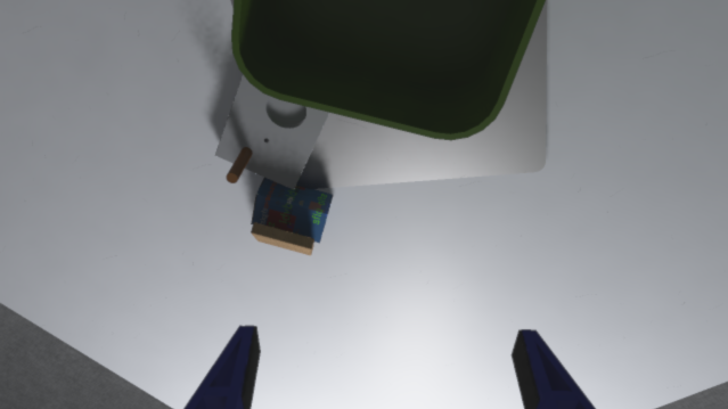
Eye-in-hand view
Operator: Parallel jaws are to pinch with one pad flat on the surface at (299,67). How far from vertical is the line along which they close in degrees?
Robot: Approx. 90 degrees.
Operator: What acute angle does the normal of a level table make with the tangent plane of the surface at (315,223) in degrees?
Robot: Approx. 90 degrees.
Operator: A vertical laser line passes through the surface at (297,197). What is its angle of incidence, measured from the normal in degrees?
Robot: Approx. 90 degrees.
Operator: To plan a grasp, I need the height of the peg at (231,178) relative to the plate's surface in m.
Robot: Approx. 0.048 metres.
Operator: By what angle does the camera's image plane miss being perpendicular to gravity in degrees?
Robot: Approx. 36 degrees.
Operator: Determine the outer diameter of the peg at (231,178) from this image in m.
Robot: Approx. 0.011 metres.
